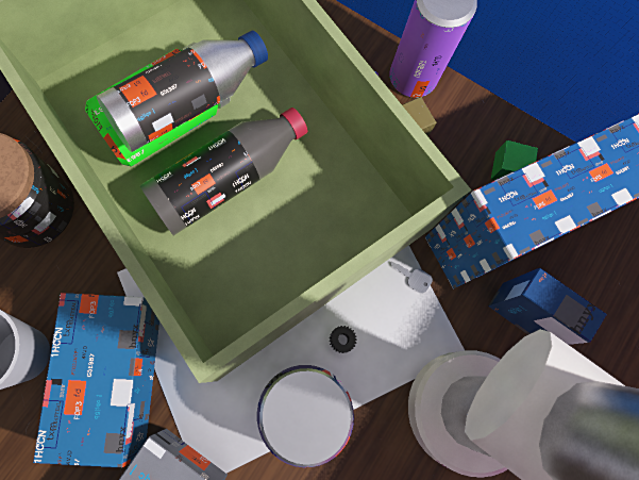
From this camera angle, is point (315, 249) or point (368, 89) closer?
point (368, 89)

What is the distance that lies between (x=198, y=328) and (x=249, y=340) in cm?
13.1

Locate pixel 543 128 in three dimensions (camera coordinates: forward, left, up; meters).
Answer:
(0.607, -0.241, 0.120)

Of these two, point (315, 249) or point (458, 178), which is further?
point (315, 249)

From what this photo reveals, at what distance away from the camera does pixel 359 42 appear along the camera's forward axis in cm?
61.8

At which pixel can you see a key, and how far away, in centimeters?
[415,278], 55.3 centimeters

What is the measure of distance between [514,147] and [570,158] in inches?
5.17

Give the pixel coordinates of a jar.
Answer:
[4, 189]

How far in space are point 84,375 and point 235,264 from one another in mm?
170

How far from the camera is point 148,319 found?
48.4 centimetres

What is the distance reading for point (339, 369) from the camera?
53.1 centimetres

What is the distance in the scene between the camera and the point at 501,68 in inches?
35.59

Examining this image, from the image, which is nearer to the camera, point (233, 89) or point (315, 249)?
point (233, 89)

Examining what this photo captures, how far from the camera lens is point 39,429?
0.432m

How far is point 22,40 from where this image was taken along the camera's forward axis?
51.9 cm

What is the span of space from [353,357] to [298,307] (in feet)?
0.448

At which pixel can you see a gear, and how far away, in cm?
[349, 336], 52.2 cm

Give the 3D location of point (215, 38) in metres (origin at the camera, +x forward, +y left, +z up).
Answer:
(0.602, 0.115, 0.222)

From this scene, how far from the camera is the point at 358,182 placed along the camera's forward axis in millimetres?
574

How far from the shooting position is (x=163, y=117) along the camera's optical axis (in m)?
0.456
